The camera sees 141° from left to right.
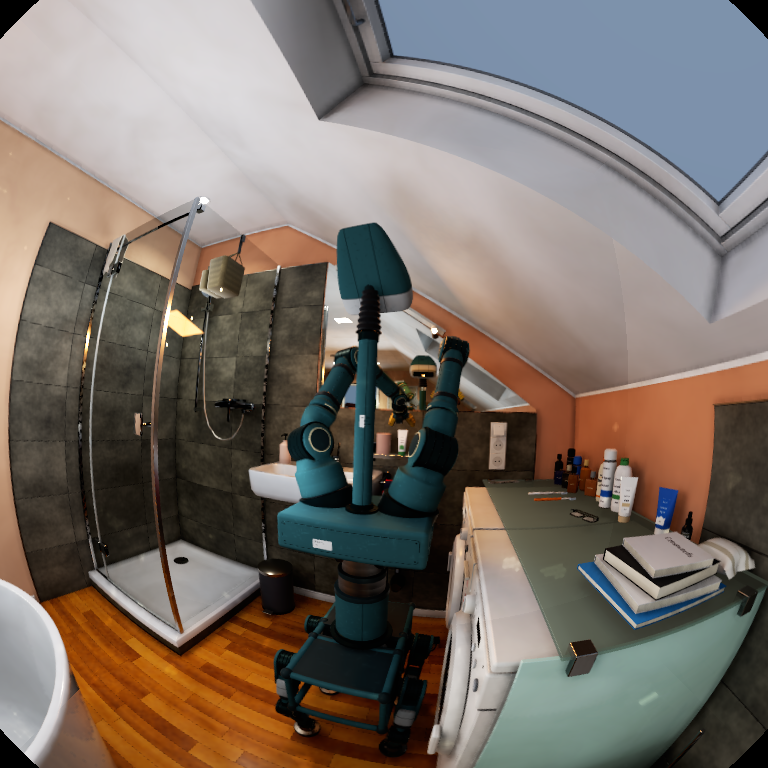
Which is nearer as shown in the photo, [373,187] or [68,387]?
[373,187]

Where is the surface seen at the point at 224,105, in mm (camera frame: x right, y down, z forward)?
(-580, -1012, 698)

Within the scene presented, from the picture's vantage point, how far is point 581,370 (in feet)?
3.71

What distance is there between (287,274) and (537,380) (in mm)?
1630

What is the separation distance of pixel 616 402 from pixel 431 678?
1425mm

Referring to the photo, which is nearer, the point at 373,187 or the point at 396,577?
the point at 373,187

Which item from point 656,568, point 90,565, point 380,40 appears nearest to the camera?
point 656,568

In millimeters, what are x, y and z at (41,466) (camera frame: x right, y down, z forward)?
(-1805, 435, 871)

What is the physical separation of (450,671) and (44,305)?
2.23 m

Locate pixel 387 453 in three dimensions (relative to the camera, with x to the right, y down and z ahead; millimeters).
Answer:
(18, 353, 1552)

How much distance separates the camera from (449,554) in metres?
1.34

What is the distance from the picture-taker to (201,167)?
4.052ft

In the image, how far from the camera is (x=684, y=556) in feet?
0.99

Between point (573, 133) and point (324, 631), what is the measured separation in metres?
1.57

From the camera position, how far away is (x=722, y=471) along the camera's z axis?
0.38 meters

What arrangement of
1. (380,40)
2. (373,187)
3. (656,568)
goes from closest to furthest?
(656,568) < (380,40) < (373,187)

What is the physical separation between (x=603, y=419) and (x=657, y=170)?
40.09 inches

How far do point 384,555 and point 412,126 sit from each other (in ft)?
3.34

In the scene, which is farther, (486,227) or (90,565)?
(90,565)

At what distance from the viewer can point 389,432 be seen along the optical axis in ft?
5.33

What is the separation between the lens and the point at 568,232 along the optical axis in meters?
0.54

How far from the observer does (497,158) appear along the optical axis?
517 mm

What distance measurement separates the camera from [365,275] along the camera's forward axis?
32.07 inches
